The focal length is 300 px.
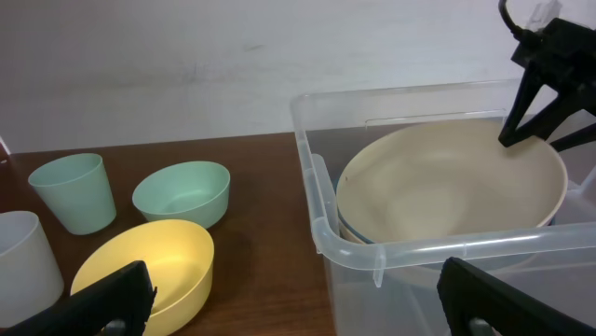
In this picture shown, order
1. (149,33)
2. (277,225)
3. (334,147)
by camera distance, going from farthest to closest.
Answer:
1. (149,33)
2. (334,147)
3. (277,225)

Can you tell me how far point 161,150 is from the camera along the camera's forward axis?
0.58 m

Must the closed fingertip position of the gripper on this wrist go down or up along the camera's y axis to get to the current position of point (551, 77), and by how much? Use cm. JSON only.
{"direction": "up", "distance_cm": 11.1}

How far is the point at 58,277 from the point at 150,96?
375 mm

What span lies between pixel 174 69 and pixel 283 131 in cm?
23.4

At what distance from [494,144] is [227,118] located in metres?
0.46

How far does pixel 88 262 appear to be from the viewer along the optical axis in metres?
0.27

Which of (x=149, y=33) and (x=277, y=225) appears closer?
(x=277, y=225)

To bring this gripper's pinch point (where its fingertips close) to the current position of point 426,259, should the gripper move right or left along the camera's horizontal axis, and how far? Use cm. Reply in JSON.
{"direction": "right", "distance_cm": 7.1}

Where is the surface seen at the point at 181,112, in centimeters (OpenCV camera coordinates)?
(-23.2, -11.1, 59.3)

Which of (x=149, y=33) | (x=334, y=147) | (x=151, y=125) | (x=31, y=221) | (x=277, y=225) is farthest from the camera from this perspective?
(x=151, y=125)

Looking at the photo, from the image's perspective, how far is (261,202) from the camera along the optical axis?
41.9 cm

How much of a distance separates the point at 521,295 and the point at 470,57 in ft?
2.07

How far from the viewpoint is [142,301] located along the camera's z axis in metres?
0.09

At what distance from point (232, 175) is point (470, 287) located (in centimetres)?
43.3

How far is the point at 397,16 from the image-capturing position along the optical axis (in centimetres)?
53.5

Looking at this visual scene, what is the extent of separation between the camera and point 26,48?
1.738 ft

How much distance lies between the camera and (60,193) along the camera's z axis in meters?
0.34

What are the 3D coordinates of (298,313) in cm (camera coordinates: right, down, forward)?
(-0.1, 12.9, 27.0)

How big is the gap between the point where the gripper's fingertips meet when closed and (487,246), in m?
0.13

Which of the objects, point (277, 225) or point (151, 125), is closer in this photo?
point (277, 225)

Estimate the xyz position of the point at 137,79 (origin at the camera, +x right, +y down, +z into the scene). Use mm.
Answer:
(-302, -166, 561)

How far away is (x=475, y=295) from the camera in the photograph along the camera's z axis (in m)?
0.08

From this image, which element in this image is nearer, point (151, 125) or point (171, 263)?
point (171, 263)

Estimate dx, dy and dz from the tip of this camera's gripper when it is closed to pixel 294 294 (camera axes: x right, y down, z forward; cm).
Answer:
(-0.3, 8.5, 19.1)

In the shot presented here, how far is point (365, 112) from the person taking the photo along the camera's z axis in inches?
15.36

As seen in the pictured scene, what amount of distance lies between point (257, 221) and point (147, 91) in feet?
1.21
